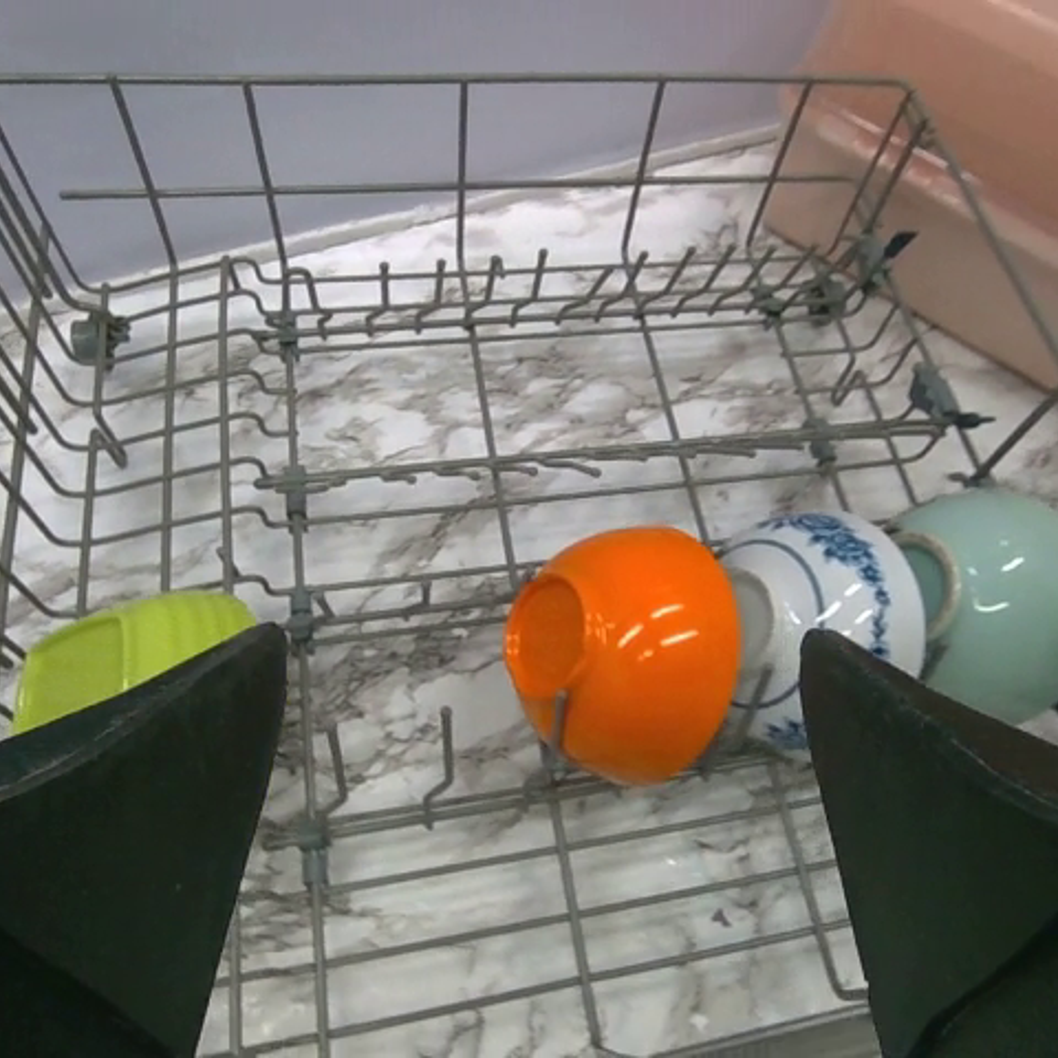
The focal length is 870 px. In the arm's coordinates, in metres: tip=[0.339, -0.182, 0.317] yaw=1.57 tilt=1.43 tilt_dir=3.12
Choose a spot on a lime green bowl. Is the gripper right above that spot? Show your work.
Lime green bowl: at (111, 651)
Where the gripper would land: (485, 919)
Error right in the image ≈ -0.152 m
Error up in the image ≈ 0.077 m
Image right, in the arm's axes = (cos(yaw), sin(yaw)) = (cos(1.57), sin(1.57)) = (0.001, 1.000)
Image up, in the arm's axes = (-sin(yaw), cos(yaw)) = (-1.000, 0.001)
Move = error right × image right + error up × image up = -0.152 × (0.001, 1.000) + 0.077 × (-1.000, 0.001) = (-0.077, -0.152) m
Goal = tip + move = (0.339, -0.182) + (-0.077, -0.152) = (0.262, -0.334) m
Distance to move = √((-0.077)² + (-0.152)²) = 0.170 m
Lined up (within 0.02 m)? 0.170 ≥ 0.02, so no
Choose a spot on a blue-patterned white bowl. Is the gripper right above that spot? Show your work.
Blue-patterned white bowl: at (805, 571)
Where the gripper would land: (485, 919)
Error right in the image ≈ 0.125 m
Error up in the image ≈ 0.120 m
Image right, in the arm's axes = (cos(yaw), sin(yaw)) = (cos(1.57), sin(1.57)) = (0.001, 1.000)
Image up, in the arm's axes = (-sin(yaw), cos(yaw)) = (-1.000, 0.001)
Move = error right × image right + error up × image up = 0.125 × (0.001, 1.000) + 0.120 × (-1.000, 0.001) = (-0.120, 0.125) m
Goal = tip + move = (0.339, -0.182) + (-0.120, 0.125) = (0.219, -0.057) m
Distance to move = √((-0.120)² + 0.125²) = 0.173 m
Lined up (within 0.02 m)? 0.173 ≥ 0.02, so no
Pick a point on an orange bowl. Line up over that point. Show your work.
Orange bowl: at (624, 627)
Where the gripper would land: (485, 919)
Error right in the image ≈ 0.046 m
Error up in the image ≈ 0.091 m
Image right, in the arm's axes = (cos(yaw), sin(yaw)) = (cos(1.57), sin(1.57)) = (0.001, 1.000)
Image up, in the arm's axes = (-sin(yaw), cos(yaw)) = (-1.000, 0.001)
Move = error right × image right + error up × image up = 0.046 × (0.001, 1.000) + 0.091 × (-1.000, 0.001) = (-0.091, 0.046) m
Goal = tip + move = (0.339, -0.182) + (-0.091, 0.046) = (0.248, -0.136) m
Distance to move = √((-0.091)² + 0.046²) = 0.102 m
Lined up before the move (within 0.02 m)? 0.102 ≥ 0.02, so no
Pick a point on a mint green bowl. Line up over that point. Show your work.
Mint green bowl: at (1006, 571)
Where the gripper would land: (485, 919)
Error right in the image ≈ 0.216 m
Error up in the image ≈ 0.124 m
Image right, in the arm's axes = (cos(yaw), sin(yaw)) = (cos(1.57), sin(1.57)) = (0.001, 1.000)
Image up, in the arm's axes = (-sin(yaw), cos(yaw)) = (-1.000, 0.001)
Move = error right × image right + error up × image up = 0.216 × (0.001, 1.000) + 0.124 × (-1.000, 0.001) = (-0.124, 0.216) m
Goal = tip + move = (0.339, -0.182) + (-0.124, 0.216) = (0.215, 0.034) m
Distance to move = √((-0.124)² + 0.216²) = 0.249 m
Lined up before the move (within 0.02 m)? 0.249 ≥ 0.02, so no
